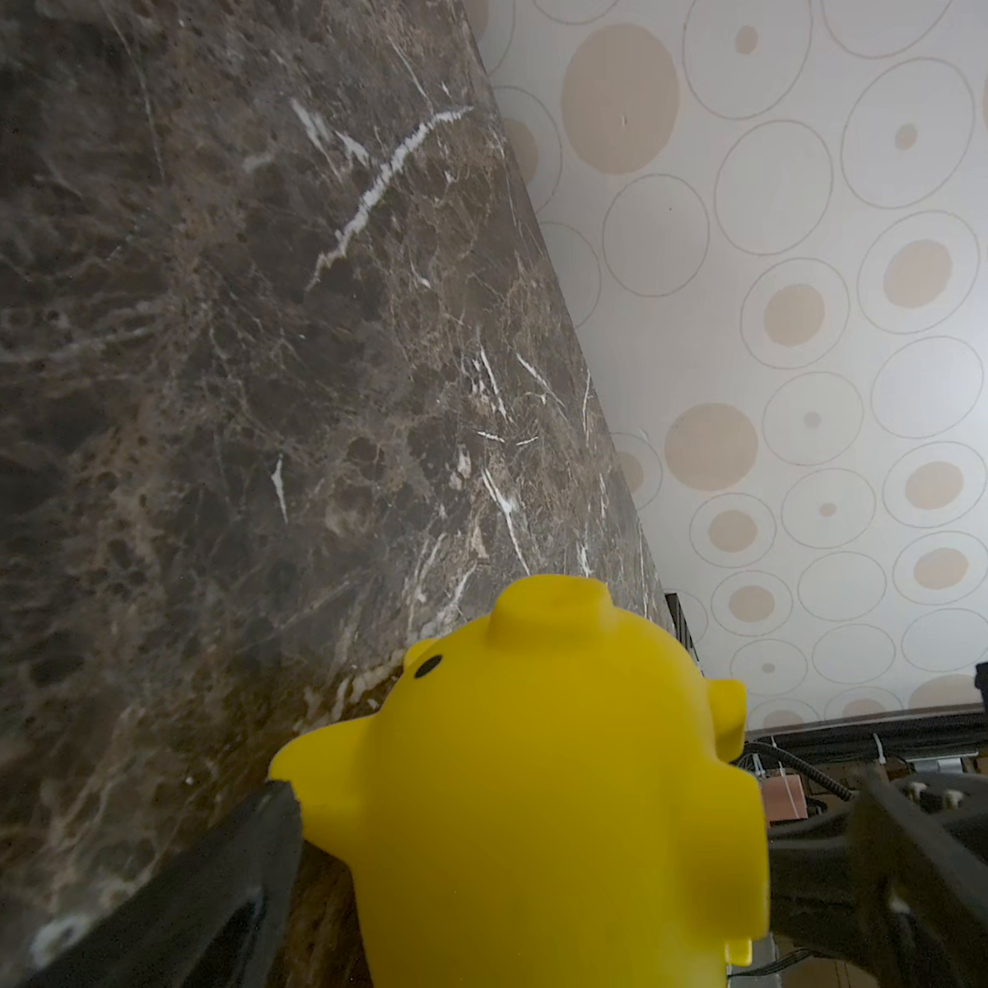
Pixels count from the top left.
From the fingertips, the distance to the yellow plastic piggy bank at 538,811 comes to 0.011 meters.
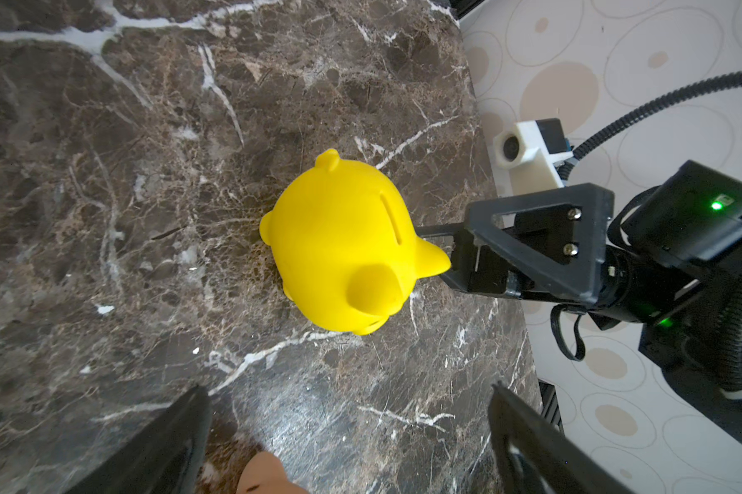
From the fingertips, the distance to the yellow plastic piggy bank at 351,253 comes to 0.080 meters.
